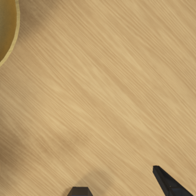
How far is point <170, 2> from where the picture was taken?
22.5 cm
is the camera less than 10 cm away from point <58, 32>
no
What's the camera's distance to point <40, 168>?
25.2 cm
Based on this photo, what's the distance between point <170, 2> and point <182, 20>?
2.2 cm
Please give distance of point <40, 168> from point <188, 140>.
18.0 cm
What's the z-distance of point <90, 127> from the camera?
24.5 cm
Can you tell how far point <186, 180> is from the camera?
26.2 cm
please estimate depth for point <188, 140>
25.3 cm
